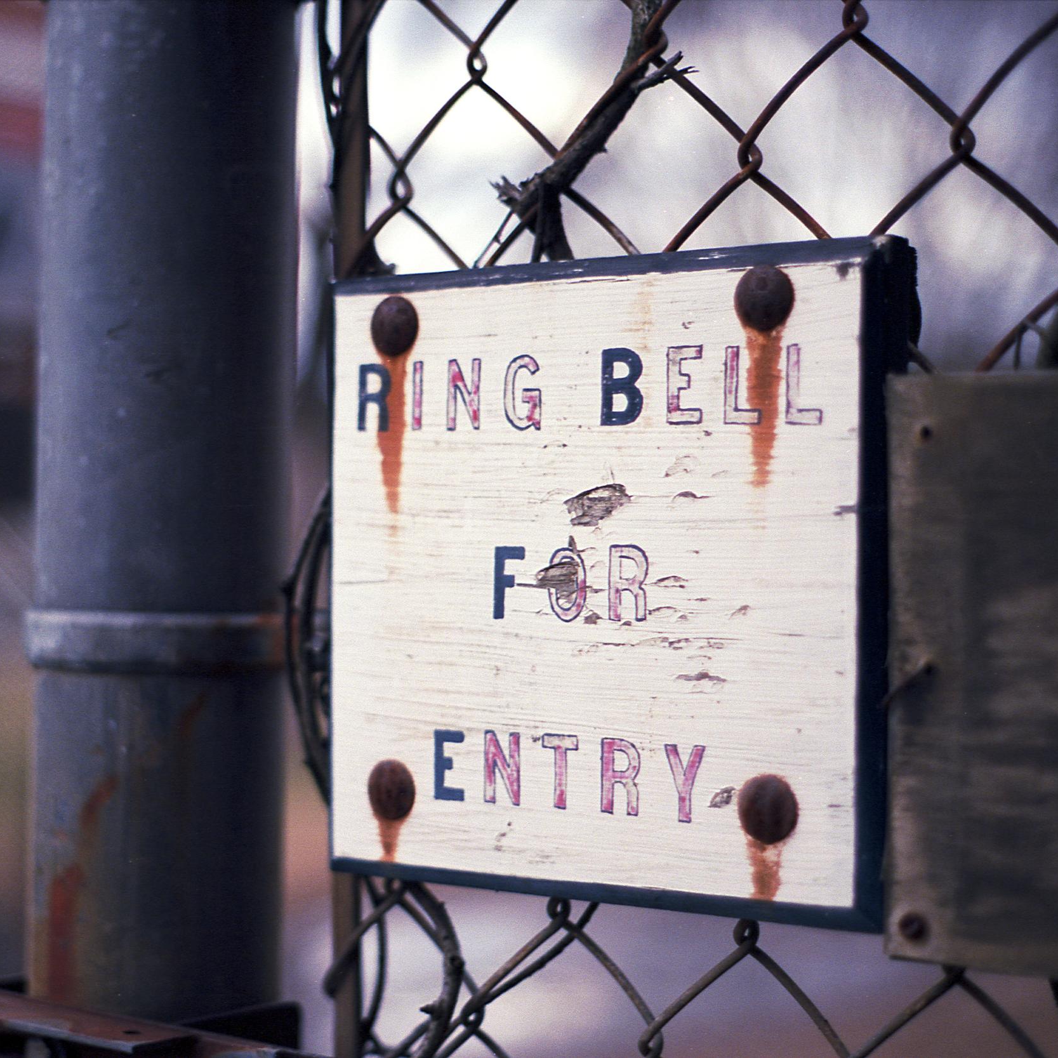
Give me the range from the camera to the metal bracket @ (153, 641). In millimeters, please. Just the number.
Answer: 785
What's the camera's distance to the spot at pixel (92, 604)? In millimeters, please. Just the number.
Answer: 798
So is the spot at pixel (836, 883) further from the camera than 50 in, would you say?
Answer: no
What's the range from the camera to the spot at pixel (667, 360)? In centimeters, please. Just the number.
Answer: 69
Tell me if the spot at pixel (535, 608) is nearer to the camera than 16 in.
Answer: no
